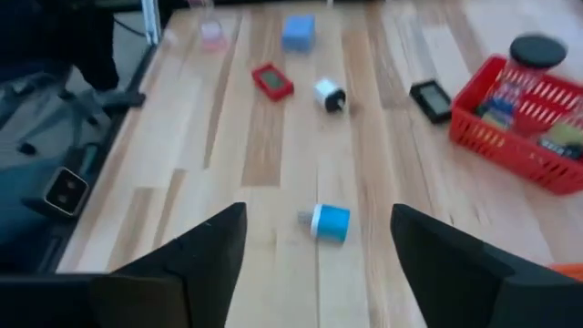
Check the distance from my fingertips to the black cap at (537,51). Roughly 31.2 centimeters
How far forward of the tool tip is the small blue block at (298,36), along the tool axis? Roughly 40.3 centimeters
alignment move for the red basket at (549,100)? Right 28.5 centimeters, up 0.6 centimeters
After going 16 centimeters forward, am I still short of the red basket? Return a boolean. True
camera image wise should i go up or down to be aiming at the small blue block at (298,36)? Up
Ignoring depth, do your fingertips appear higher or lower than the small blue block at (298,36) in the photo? Lower
